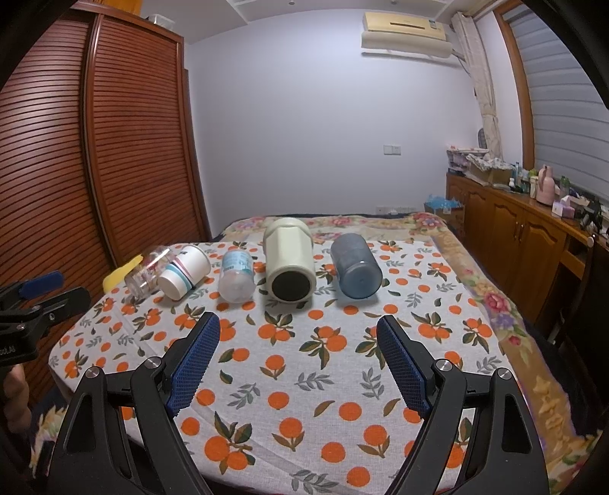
depth at pixel (362, 190):
7.1 ft.
pixel (176, 220) compared to pixel (227, 118), nearer:
Pixel (176, 220).
camera-to-pixel (398, 98) distance:
5.6 ft.
